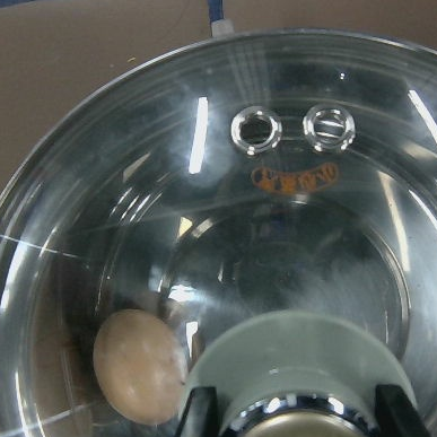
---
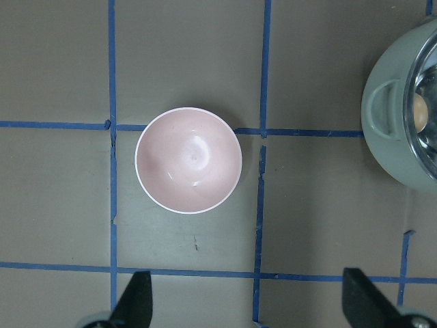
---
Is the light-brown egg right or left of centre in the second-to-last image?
Left

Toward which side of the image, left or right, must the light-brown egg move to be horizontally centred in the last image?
Left

